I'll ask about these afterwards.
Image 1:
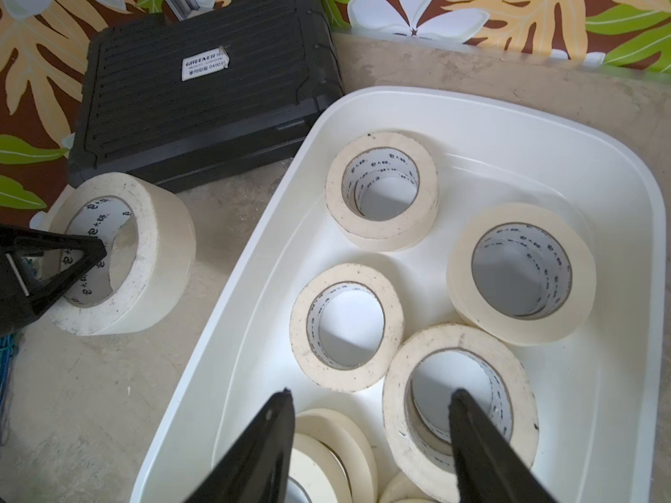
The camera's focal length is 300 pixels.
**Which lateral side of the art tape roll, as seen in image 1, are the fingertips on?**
right

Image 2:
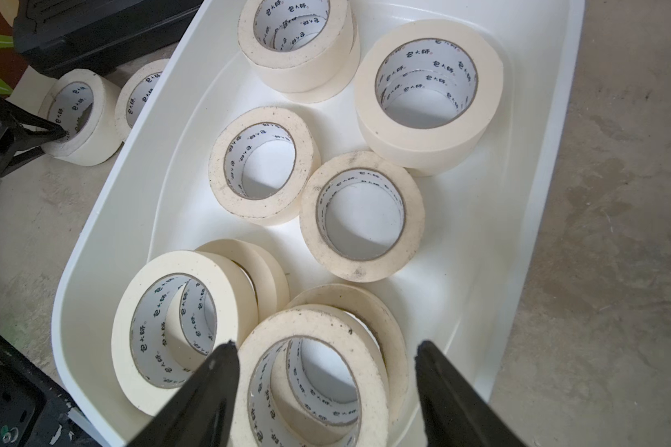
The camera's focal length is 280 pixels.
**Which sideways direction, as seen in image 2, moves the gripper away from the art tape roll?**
left

